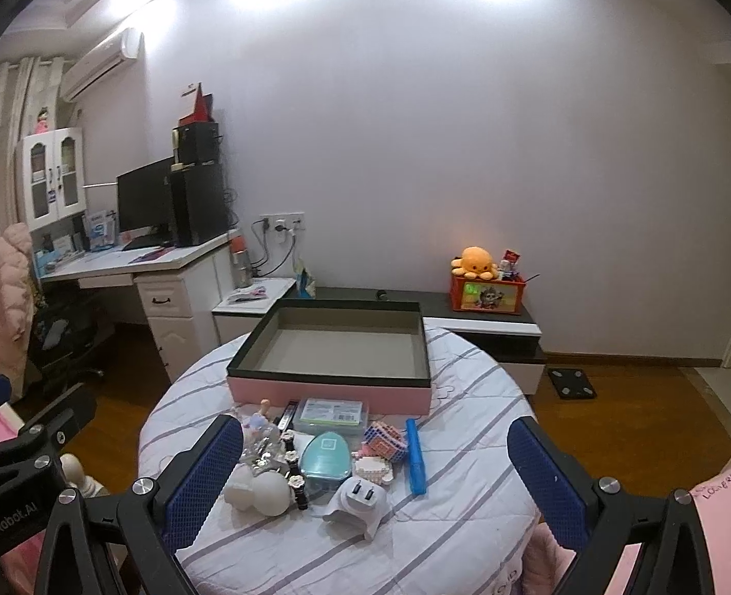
### What depth would a depth sensor at the camera report for the spot at (499,409)? No need to be exact.
That's 0.4 metres.

### What depth would a depth sensor at the camera report for the spot at (302,206)? No need to be exact.
That's 1.5 metres.

### What depth would a depth sensor at the camera report for the spot at (438,288)? No need to be exact.
That's 1.6 metres.

### What depth would a depth sensor at the camera report for the spot at (619,285)? No need to be exact.
That's 1.4 metres.

### What depth would a depth sensor at the camera report for the spot at (207,282)? No need to be exact.
That's 1.3 metres.

